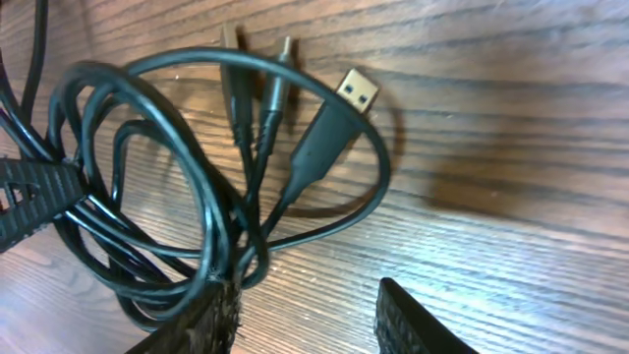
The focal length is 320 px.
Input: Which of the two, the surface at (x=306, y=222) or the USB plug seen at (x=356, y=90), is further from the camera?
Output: the surface at (x=306, y=222)
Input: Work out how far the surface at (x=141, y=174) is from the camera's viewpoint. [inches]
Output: 7.6 inches
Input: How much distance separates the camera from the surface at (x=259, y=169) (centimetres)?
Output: 12.5 centimetres
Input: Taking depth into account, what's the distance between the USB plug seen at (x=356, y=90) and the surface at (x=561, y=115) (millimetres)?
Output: 61 millimetres
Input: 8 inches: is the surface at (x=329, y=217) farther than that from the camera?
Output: nope
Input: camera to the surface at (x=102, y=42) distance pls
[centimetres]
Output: 17.5 centimetres
